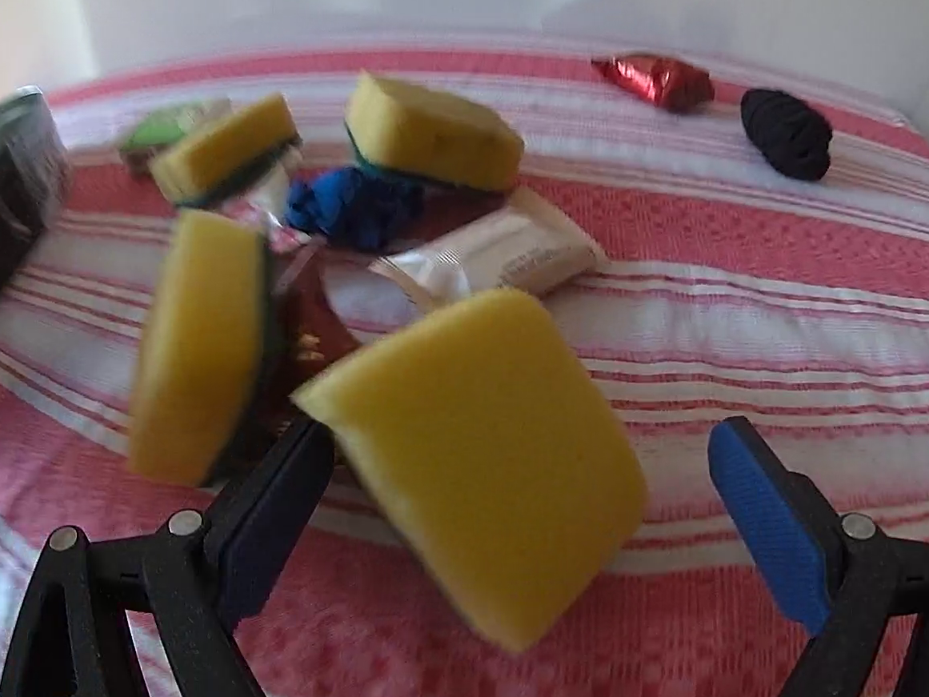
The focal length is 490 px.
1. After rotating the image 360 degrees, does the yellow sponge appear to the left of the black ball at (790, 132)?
yes
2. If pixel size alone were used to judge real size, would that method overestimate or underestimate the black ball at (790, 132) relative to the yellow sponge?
underestimate
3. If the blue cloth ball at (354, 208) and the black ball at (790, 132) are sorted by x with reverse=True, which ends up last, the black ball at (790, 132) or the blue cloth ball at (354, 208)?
the blue cloth ball
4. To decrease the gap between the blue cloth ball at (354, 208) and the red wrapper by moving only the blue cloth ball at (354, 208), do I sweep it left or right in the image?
right
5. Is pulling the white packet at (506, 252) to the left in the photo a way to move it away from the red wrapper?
yes
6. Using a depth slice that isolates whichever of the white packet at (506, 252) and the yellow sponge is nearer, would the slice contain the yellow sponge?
yes
